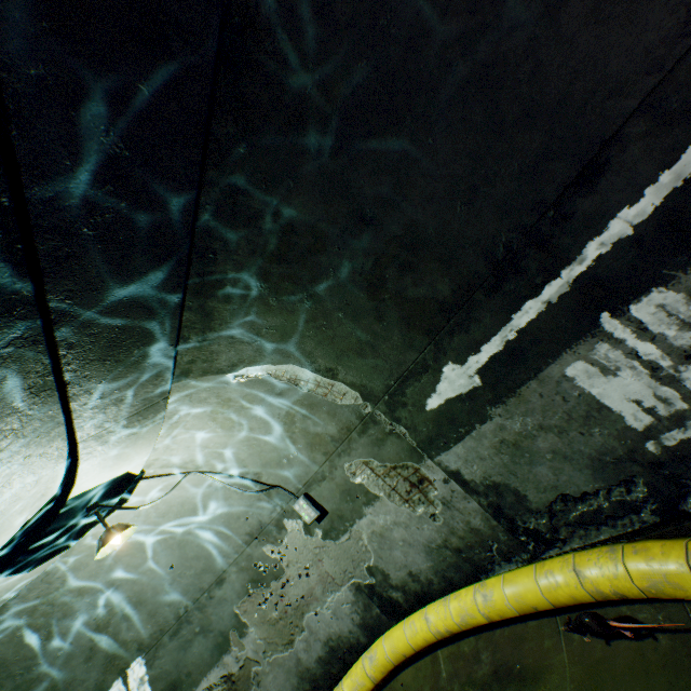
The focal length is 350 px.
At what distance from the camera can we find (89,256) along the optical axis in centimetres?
181

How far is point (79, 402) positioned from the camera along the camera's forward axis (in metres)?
2.53

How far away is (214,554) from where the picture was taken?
5750mm

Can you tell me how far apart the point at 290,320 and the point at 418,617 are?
453 centimetres

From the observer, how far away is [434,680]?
4.54 m

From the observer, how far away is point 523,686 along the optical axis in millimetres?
3572

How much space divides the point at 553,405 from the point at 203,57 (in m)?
3.55

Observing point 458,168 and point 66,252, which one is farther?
point 458,168

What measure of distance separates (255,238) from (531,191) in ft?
6.81

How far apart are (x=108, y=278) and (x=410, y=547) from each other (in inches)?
198

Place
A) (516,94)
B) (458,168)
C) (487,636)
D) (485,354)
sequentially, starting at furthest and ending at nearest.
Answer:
(487,636) > (485,354) > (458,168) > (516,94)

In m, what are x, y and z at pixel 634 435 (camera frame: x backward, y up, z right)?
(-2.90, -0.76, 2.43)

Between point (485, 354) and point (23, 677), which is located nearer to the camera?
point (485, 354)

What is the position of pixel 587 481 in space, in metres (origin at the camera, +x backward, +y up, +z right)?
(-3.28, -1.29, 2.30)

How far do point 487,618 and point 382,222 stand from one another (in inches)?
180

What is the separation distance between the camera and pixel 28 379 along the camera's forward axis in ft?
7.09

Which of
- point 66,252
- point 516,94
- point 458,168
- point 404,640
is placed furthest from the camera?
point 404,640

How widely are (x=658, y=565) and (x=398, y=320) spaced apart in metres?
2.86

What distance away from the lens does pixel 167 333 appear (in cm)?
274

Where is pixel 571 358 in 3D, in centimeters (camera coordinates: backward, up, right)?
(-294, -11, 192)

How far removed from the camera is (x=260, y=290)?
3098 millimetres

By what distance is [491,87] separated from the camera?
218 cm

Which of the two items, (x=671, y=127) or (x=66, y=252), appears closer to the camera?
(x=66, y=252)
